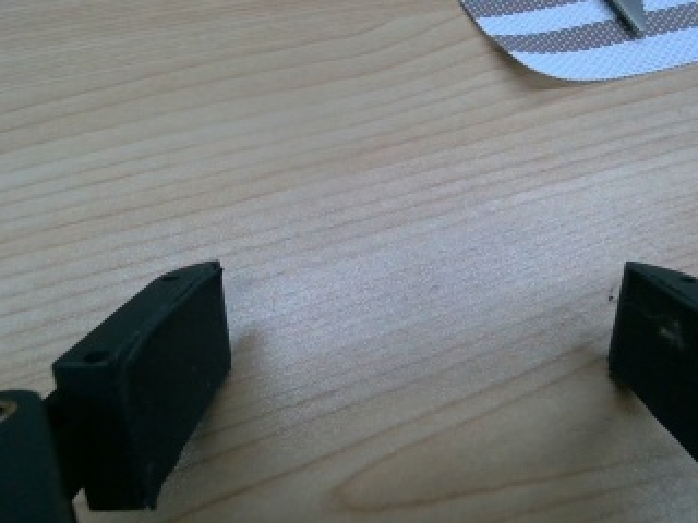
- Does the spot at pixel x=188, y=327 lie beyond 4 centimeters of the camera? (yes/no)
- yes
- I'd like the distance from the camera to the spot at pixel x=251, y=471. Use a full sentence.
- The range from the camera to the spot at pixel x=251, y=471 is 9.4 centimeters.
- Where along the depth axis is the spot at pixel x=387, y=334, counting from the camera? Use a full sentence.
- The spot at pixel x=387, y=334 is at a depth of 10.5 centimeters.
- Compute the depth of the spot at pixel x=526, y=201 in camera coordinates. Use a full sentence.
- The spot at pixel x=526, y=201 has a depth from the camera of 12.0 centimeters.
